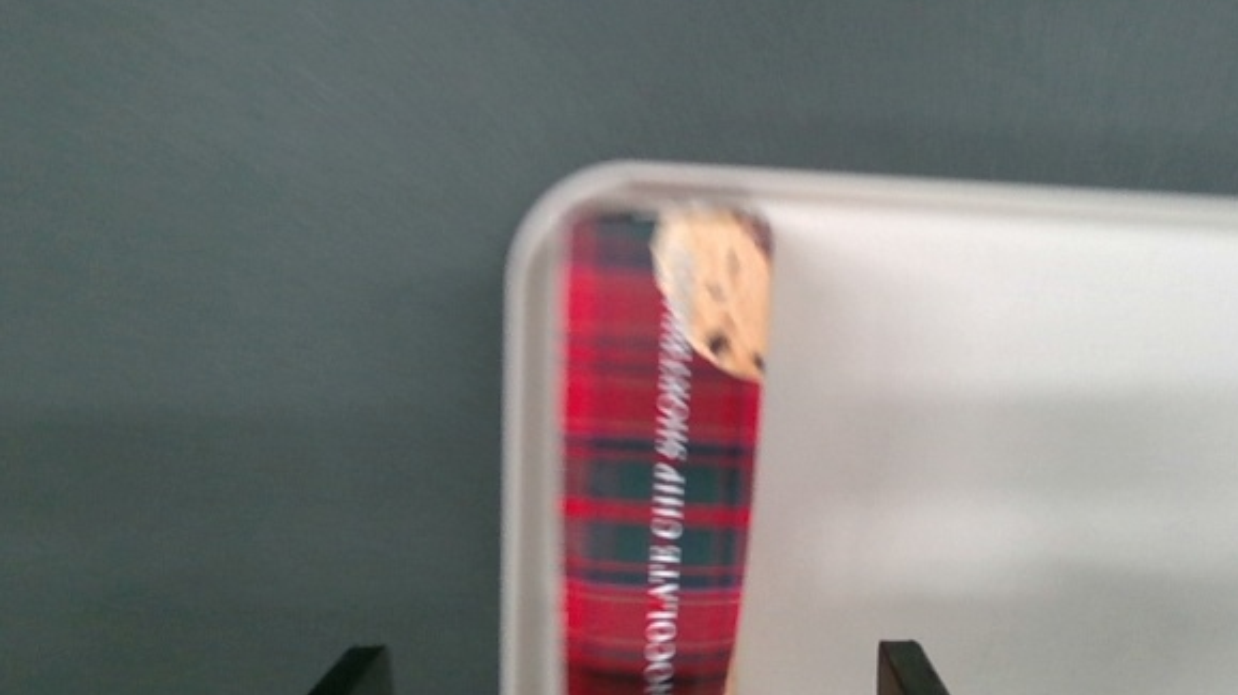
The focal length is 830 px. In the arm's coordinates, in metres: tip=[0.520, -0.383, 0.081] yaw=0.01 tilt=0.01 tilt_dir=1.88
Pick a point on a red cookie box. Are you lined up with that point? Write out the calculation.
Red cookie box: pixel (659, 565)
Going straight down, the gripper lands at: (636, 594)
Error right in the picture ≈ 0.005 m
Error up in the picture ≈ 0.007 m
Picture right, in the arm's axes = (cos(yaw), sin(yaw)) = (cos(0.01), sin(0.01)) = (1.000, 0.010)
Picture up, in the arm's axes = (-sin(yaw), cos(yaw)) = (-0.010, 1.000)
Move = error right · picture right + error up · picture up = 0.005 · (1.000, 0.010) + 0.007 · (-0.010, 1.000) = (0.005, 0.007) m
New position = tip + move = (0.520, -0.383) + (0.005, 0.007) = (0.525, -0.376) m
Distance to move = √(0.005² + 0.007²) = 0.009 m
Lined up (within 0.02 m)? 0.009 < 0.02, so yes
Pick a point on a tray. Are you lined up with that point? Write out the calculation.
Tray: pixel (1027, 480)
Going straight down, the gripper lands at: (636, 594)
Error right in the picture ≈ 0.106 m
Error up in the picture ≈ 0.013 m
Picture right, in the arm's axes = (cos(yaw), sin(yaw)) = (cos(0.01), sin(0.01)) = (1.000, 0.010)
Picture up, in the arm's axes = (-sin(yaw), cos(yaw)) = (-0.010, 1.000)
Move = error right · picture right + error up · picture up = 0.106 · (1.000, 0.010) + 0.013 · (-0.010, 1.000) = (0.106, 0.014) m
New position = tip + move = (0.520, -0.383) + (0.106, 0.014) = (0.626, -0.369) m
Distance to move = √(0.106² + 0.014²) = 0.107 m
Lined up (within 0.02 m)? 0.107 ≥ 0.02, so no
